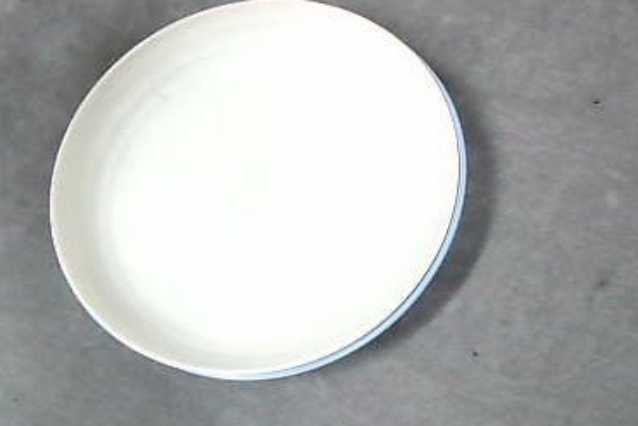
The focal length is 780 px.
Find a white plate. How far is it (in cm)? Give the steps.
Location: (259, 185)
Edge pixels: (126, 342), (390, 34)
Size in pixels = sqrt((390 - 126)^2 + (342 - 34)^2) = 406 px
Real size ≈ 20.0 cm
Depth = focal length * real size / size in pixels = 780 * 20.0 / 406 = 38.4 cm
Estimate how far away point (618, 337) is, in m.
0.340
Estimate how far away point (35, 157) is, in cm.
46.1
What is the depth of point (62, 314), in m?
0.423
